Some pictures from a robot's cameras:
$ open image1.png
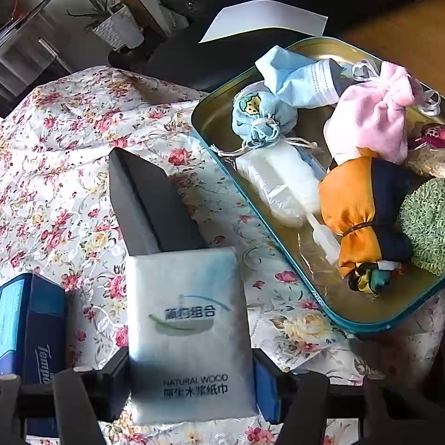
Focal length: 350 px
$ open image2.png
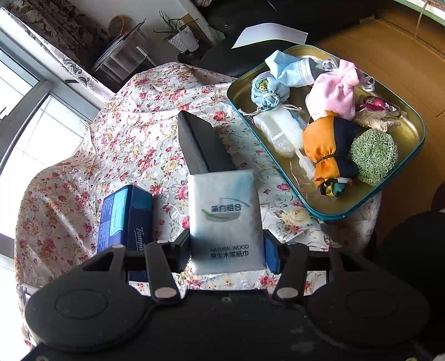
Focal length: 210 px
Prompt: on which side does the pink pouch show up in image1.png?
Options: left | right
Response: right

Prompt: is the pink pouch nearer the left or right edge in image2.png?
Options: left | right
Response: right

